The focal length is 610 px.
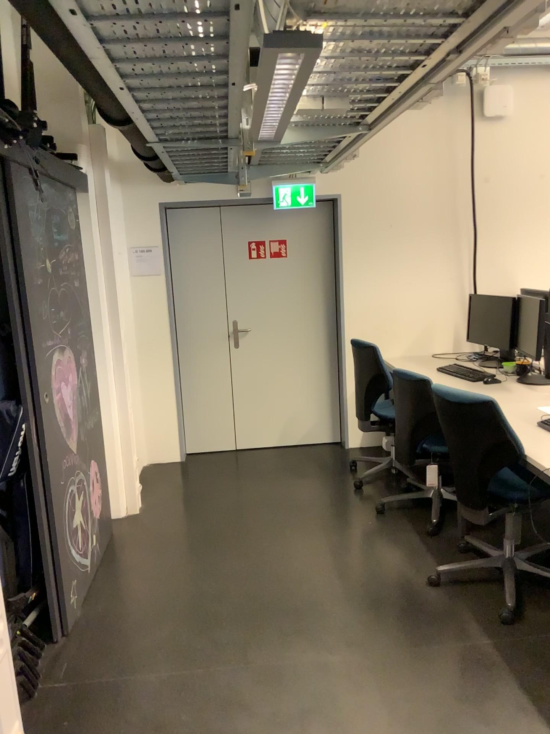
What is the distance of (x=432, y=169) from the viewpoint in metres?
4.66

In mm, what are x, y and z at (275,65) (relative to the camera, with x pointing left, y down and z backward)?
(-3, -811, -1689)

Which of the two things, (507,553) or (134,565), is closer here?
(507,553)

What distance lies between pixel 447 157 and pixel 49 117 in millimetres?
2874

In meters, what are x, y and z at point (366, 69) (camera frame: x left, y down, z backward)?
(-0.29, -0.90, -1.89)

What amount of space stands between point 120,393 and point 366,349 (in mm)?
1630

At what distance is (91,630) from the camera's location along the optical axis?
270 cm

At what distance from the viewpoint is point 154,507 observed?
3959mm

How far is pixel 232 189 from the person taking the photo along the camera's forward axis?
452cm

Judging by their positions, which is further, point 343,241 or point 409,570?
point 343,241

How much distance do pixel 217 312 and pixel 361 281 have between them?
3.84 feet

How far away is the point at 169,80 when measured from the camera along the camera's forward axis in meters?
1.78

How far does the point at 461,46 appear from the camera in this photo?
1678 millimetres

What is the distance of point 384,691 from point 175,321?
3.25m

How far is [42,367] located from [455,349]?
3.38 metres

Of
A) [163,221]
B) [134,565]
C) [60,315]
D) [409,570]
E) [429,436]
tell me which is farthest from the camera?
[163,221]

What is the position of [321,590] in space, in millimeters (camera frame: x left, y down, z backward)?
(-225, 1105, -2908)

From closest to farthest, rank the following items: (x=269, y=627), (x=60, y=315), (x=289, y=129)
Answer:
(x=289, y=129), (x=269, y=627), (x=60, y=315)

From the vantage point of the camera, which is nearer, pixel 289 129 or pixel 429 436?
pixel 289 129

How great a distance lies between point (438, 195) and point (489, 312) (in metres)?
1.09

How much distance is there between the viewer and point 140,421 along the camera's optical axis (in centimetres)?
456

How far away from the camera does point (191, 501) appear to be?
4.03 metres

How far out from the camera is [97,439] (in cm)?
345
